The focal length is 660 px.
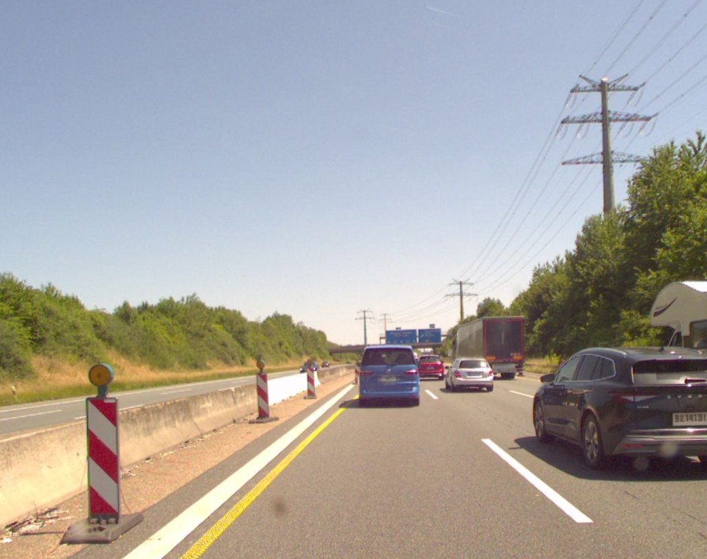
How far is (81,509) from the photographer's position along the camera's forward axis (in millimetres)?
6828

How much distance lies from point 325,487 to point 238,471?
166 cm

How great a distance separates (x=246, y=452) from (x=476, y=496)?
4807 millimetres

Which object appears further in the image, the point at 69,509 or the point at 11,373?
the point at 11,373

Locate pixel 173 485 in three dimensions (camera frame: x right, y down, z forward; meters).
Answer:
(-2.12, 2.41, 7.66)

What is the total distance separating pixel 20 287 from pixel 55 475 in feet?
213

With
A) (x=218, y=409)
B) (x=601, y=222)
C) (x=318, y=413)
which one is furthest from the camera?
(x=601, y=222)

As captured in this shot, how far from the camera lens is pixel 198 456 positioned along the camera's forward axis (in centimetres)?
1023

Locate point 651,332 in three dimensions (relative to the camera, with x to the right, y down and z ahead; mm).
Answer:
(17420, 3108, 37603)

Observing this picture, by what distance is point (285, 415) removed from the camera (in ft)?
55.8

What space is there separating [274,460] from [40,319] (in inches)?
1941

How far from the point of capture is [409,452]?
1017cm

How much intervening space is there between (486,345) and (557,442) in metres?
29.0

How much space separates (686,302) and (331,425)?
8032 mm

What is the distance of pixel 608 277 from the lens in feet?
187

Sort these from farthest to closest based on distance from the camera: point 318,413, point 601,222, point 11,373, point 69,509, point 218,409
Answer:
1. point 601,222
2. point 11,373
3. point 318,413
4. point 218,409
5. point 69,509

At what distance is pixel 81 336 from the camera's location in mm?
59260

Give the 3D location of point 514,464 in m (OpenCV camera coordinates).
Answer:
(2.23, 2.52, 8.81)

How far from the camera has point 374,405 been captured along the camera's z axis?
2018 cm

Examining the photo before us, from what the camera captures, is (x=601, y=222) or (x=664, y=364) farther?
(x=601, y=222)

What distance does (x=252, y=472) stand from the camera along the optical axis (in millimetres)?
8520

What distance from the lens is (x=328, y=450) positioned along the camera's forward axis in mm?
10407

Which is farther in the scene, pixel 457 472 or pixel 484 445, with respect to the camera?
pixel 484 445
